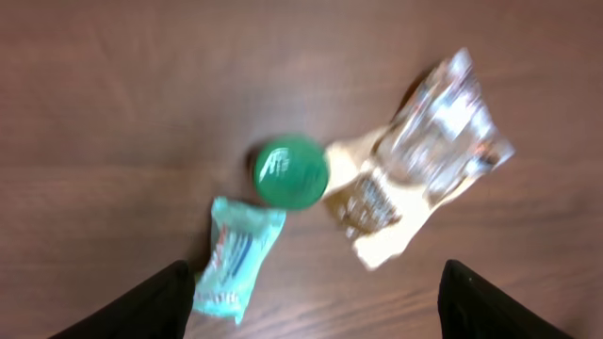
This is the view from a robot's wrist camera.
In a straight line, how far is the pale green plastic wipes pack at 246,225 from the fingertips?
Approximately 0.226 meters
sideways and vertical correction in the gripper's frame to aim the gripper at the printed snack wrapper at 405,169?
0.113 meters to the right, then 0.075 meters down
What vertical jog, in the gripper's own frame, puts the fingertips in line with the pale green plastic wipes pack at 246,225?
0.116 meters down
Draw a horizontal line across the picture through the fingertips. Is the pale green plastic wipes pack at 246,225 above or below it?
Above
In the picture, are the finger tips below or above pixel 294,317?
Above
